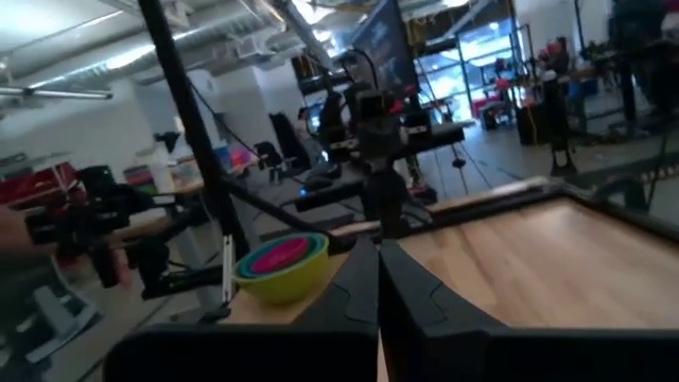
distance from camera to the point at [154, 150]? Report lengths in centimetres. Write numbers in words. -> two hundred twenty-seven centimetres
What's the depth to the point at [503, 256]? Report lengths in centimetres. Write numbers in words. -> fifty-seven centimetres
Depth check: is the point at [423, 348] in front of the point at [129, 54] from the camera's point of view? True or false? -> true
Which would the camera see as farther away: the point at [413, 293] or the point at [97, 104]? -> the point at [97, 104]
